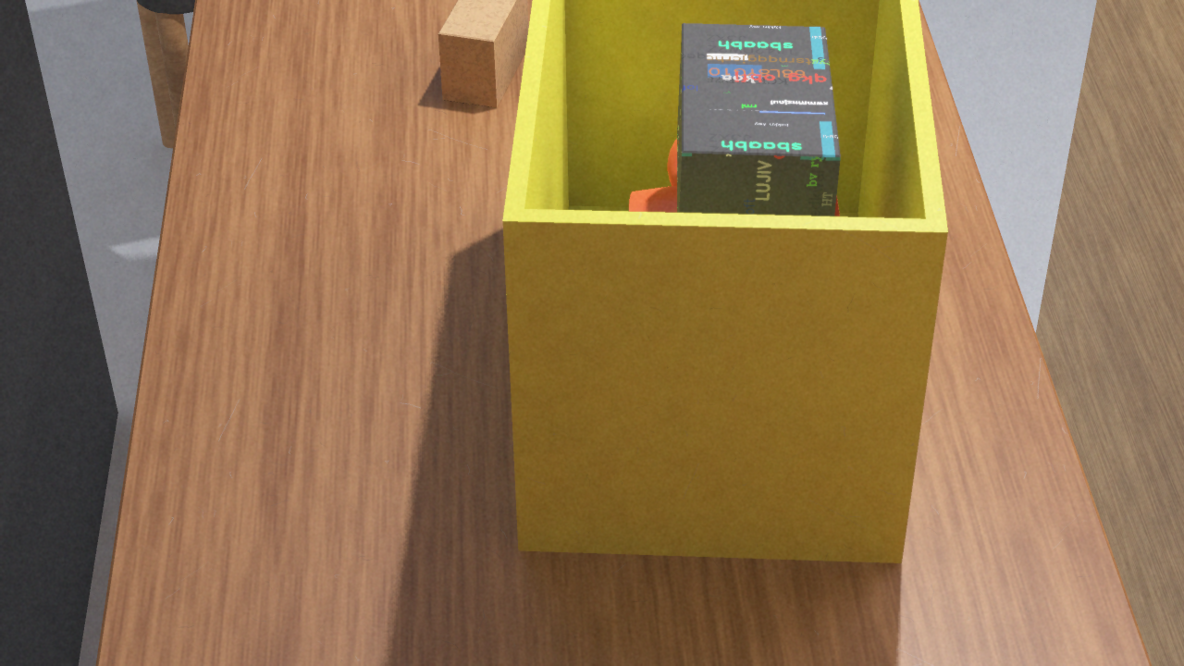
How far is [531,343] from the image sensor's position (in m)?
0.961

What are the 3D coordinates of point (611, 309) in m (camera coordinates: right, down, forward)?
(0.009, -0.011, 0.944)

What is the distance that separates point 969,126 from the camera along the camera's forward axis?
2.624 m

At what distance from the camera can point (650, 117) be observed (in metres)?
1.225

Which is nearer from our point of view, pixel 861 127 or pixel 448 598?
pixel 448 598

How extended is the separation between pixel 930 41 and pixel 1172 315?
0.499 meters

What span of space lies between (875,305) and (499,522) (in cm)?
25.5

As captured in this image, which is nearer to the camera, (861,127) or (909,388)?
(909,388)

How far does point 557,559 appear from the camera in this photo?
1.053 metres

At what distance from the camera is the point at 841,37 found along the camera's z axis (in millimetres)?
1180

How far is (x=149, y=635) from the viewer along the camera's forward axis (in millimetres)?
1017

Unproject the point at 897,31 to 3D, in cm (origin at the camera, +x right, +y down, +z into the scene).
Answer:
(16.0, -15.8, 105.6)

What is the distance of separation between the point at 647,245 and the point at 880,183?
25.5 centimetres

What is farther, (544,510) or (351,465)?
(351,465)

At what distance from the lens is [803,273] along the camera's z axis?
92.4 centimetres

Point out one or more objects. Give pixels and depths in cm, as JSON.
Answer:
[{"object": "box", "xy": [756, 121], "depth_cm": 98.0}]

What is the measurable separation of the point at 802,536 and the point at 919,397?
113 millimetres

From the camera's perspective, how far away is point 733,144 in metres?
0.963
